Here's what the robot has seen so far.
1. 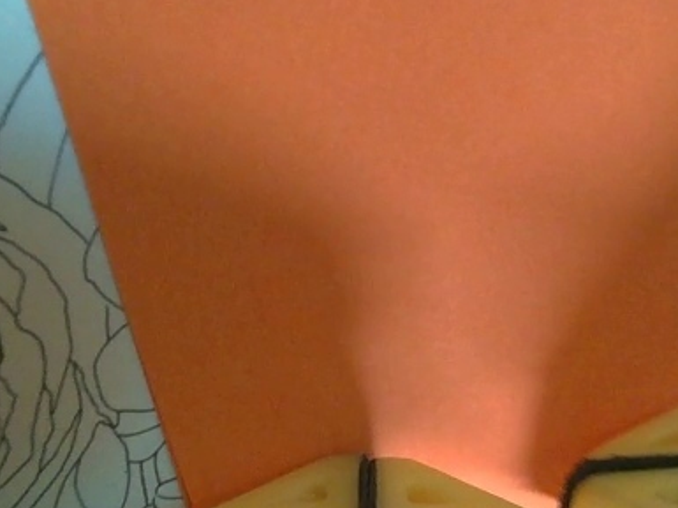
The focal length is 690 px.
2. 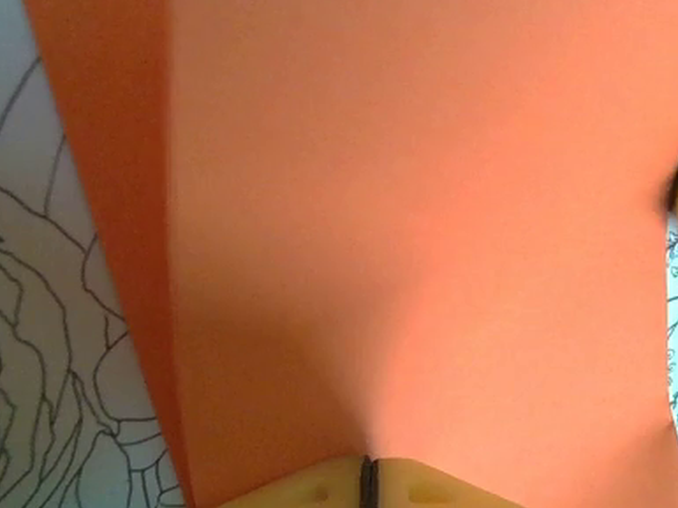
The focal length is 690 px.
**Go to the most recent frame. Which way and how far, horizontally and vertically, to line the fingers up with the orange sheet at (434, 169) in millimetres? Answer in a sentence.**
Aiming the tool tip at the orange sheet at (434, 169) without moving forward requires 9 mm right and 41 mm up.

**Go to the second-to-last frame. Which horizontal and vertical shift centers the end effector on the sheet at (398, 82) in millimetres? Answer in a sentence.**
Lining up the fingers on the sheet at (398, 82) means moving them 4 mm right and 53 mm up.

